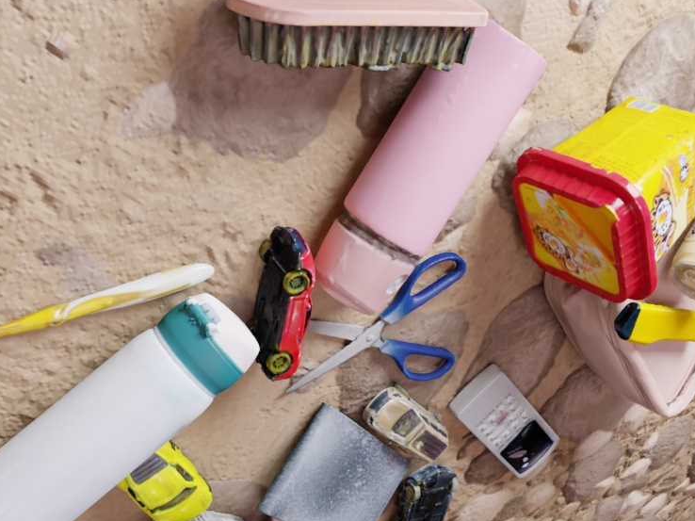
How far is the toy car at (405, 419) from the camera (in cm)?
71.8
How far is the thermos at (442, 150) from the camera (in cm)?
57.3
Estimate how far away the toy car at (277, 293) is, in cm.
57.6
